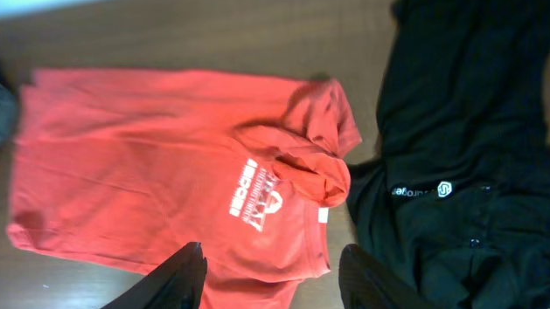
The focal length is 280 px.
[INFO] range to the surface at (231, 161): 48.4 centimetres
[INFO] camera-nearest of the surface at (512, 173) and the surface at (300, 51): the surface at (512, 173)
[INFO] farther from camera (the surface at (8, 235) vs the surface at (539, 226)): the surface at (8, 235)
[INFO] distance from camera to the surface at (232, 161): 48.4 centimetres
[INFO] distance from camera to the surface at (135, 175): 51.3 centimetres
